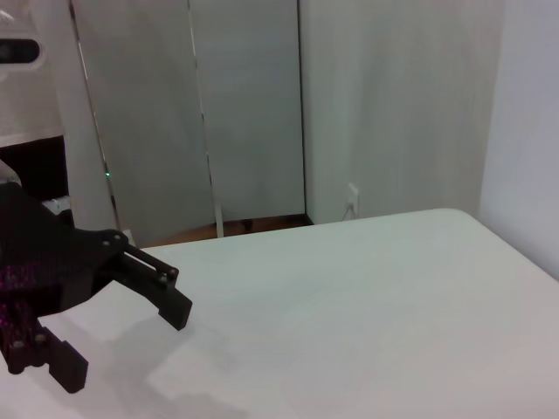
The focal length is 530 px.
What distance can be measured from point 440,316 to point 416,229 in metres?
0.183

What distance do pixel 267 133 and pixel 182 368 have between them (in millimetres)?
1299

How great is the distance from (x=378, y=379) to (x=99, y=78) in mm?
1357

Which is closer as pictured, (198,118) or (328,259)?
(328,259)

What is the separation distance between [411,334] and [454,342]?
3.7 cm

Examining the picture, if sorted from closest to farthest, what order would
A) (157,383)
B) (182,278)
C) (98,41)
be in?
1. (157,383)
2. (182,278)
3. (98,41)

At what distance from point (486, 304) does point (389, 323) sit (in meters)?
0.104

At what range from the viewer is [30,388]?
0.432 metres

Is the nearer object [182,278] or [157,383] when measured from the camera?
[157,383]

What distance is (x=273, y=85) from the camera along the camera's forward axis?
5.345 ft

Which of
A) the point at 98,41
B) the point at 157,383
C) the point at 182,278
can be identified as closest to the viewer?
the point at 157,383

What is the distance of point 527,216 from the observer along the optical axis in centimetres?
62.1

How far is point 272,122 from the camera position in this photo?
1680 millimetres

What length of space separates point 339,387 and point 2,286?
273 millimetres

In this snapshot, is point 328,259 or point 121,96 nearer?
point 328,259

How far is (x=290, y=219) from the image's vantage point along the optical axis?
1.841m

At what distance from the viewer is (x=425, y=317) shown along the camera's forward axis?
508mm

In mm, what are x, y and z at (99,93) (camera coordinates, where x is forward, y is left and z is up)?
(1548, 541, 341)

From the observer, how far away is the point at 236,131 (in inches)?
65.87

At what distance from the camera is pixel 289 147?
172.3cm

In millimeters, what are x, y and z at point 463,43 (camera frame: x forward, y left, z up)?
(694, -231, 218)

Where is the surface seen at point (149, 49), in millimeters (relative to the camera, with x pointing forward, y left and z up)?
(1523, 388, 463)

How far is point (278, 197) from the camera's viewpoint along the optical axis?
70.58 inches
